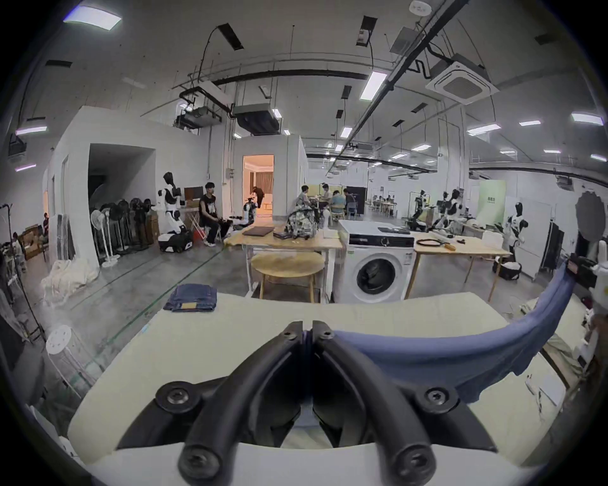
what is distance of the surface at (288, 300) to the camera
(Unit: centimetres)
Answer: 183.4 centimetres
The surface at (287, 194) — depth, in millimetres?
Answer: 6017 millimetres
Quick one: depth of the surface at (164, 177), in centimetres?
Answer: 260.4 centimetres
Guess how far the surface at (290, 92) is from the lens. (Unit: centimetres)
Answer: 540.3 centimetres
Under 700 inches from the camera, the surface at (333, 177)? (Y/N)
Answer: Y
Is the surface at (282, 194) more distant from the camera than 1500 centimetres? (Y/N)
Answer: N
